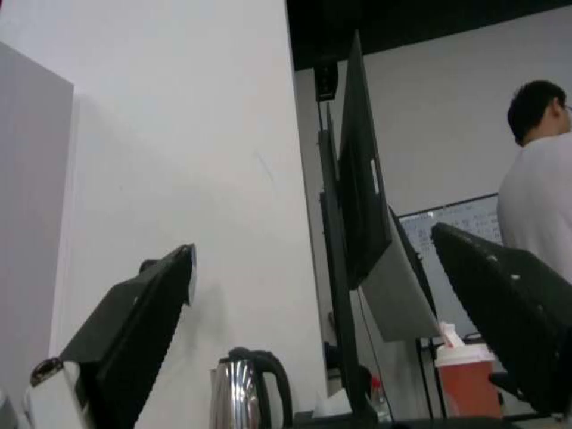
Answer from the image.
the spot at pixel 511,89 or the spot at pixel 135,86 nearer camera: The spot at pixel 135,86.
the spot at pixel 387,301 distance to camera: 1.88 m.
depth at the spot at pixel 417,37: 3.34 m.
